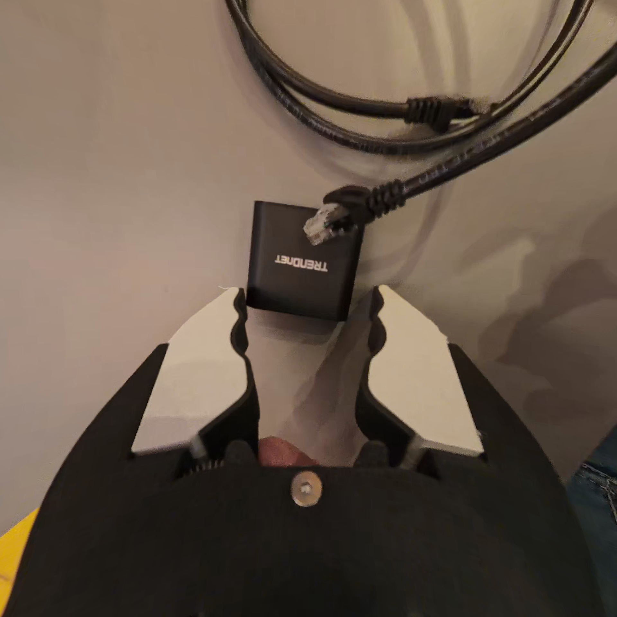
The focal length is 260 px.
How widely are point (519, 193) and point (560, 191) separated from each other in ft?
0.062

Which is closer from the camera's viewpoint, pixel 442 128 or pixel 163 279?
pixel 442 128

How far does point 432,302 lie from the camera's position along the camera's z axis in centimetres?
14.3

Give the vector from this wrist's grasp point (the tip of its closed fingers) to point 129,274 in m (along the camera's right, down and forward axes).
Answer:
(-0.104, -0.009, 0.007)

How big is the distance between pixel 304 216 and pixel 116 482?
0.107 metres

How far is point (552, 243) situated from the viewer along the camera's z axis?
0.131 m

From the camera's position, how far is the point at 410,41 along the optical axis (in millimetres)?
115

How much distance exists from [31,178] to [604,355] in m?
0.328

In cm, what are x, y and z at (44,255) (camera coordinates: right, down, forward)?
(-15.3, -3.1, 15.0)

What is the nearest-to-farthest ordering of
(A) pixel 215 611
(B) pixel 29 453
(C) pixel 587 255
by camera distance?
(A) pixel 215 611 → (C) pixel 587 255 → (B) pixel 29 453

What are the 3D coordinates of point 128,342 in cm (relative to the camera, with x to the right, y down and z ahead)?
(-11.2, 2.1, 16.1)

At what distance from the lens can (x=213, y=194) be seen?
13.6 centimetres

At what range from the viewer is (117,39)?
0.399 feet

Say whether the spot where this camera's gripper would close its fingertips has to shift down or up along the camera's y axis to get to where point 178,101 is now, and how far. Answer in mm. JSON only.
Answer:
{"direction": "up", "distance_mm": 91}

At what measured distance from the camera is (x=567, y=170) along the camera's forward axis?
123mm

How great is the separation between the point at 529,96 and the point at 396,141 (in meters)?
0.065

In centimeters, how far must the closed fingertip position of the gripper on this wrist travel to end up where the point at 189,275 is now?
6.9

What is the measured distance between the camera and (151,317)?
15.6 cm

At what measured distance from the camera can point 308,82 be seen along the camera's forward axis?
10.9 cm

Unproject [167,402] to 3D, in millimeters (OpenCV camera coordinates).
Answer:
(-38, 25, 69)

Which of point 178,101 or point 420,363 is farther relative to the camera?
point 178,101

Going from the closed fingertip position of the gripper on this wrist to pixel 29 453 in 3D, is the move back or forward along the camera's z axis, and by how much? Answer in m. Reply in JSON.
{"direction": "forward", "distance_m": 0.044}

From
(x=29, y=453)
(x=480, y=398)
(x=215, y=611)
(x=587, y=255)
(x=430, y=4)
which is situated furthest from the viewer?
(x=29, y=453)

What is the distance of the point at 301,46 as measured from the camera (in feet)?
0.386

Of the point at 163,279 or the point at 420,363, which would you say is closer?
the point at 420,363

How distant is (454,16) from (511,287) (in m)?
0.126

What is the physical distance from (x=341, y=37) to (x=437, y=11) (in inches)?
1.63
